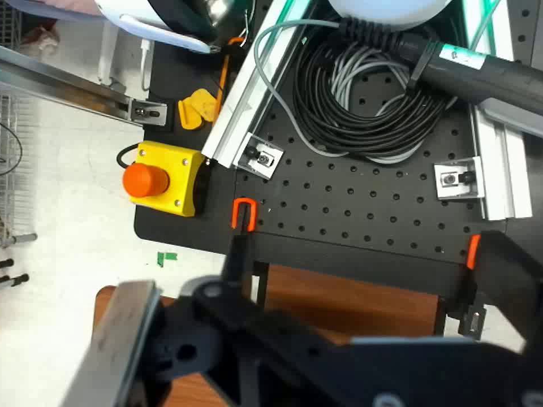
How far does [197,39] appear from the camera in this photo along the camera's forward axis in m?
0.422

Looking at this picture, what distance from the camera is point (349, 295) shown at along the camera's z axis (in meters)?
0.730

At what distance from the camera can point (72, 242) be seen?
1.460 metres

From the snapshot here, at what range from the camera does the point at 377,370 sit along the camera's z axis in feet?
0.252

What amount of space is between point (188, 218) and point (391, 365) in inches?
18.29

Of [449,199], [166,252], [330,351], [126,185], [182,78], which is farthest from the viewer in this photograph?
[166,252]

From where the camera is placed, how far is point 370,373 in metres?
0.075

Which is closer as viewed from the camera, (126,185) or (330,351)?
(330,351)

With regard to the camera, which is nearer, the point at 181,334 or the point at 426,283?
the point at 181,334

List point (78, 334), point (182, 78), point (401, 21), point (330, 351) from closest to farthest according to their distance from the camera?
point (330, 351), point (401, 21), point (182, 78), point (78, 334)

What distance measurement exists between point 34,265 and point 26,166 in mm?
350

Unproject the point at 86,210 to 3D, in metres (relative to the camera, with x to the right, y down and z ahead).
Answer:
(-0.626, 0.024, 1.443)

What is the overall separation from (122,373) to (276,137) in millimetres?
405

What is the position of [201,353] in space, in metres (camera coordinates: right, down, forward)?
(-0.019, 0.041, 0.115)

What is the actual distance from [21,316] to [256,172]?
143.1 cm

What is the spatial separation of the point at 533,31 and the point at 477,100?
0.116 metres

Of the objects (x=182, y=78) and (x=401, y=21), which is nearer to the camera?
(x=401, y=21)

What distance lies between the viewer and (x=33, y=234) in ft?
4.875

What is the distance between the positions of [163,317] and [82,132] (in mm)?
1474

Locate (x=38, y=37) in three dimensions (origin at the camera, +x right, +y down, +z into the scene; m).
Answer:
(-0.772, -0.552, 1.416)

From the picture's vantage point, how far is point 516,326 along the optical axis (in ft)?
0.431

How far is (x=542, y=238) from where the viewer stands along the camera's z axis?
0.409 m

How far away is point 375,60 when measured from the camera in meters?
0.423
